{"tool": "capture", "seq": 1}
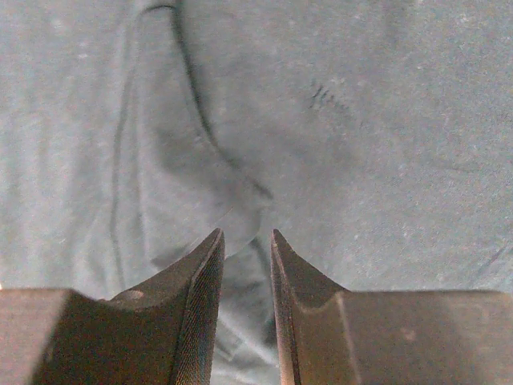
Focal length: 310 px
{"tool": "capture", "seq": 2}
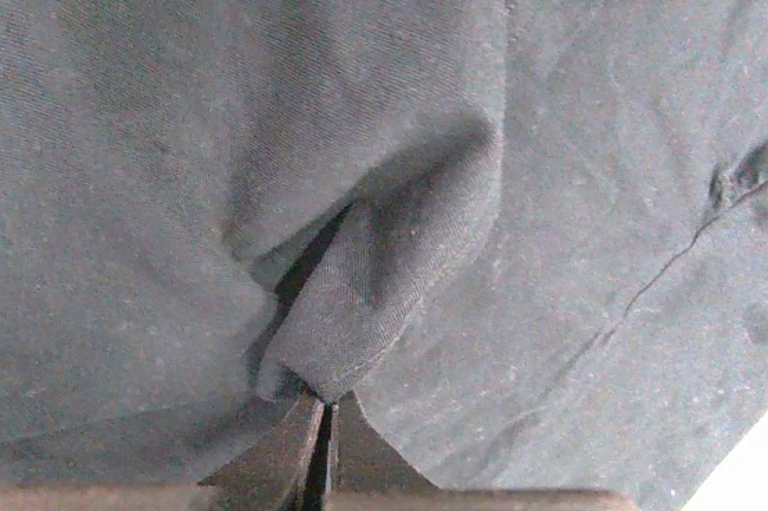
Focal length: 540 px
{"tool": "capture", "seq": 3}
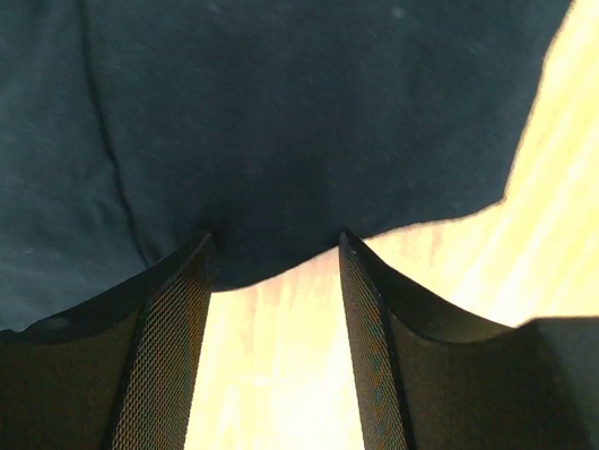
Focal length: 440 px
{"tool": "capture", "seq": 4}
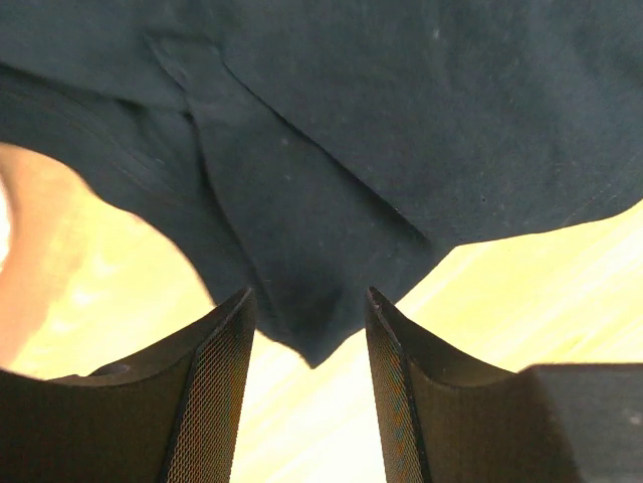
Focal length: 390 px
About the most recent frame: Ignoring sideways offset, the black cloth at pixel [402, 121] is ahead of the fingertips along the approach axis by 2.4 inches.
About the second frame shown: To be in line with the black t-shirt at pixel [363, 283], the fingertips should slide 0.3 inches right.
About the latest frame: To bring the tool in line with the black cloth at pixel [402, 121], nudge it right.
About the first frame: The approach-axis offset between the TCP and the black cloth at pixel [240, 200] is 1.3 inches.
